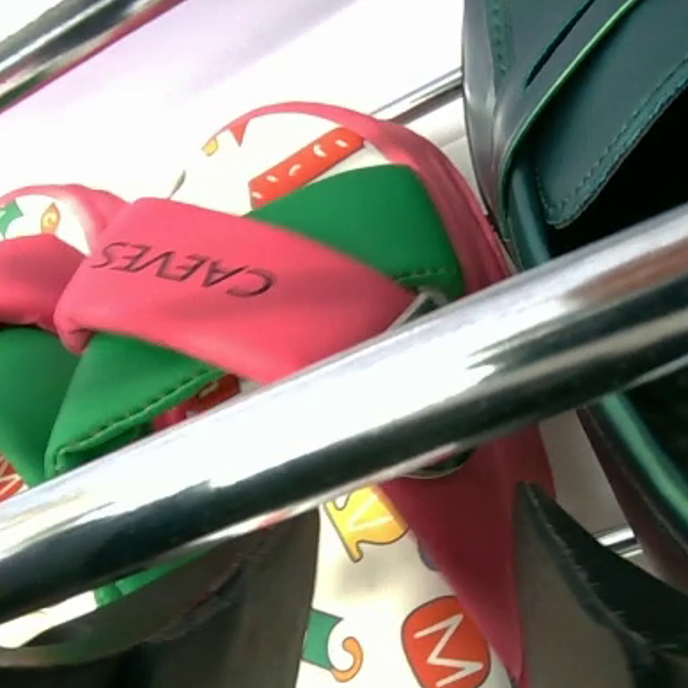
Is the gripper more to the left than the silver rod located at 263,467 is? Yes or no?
no

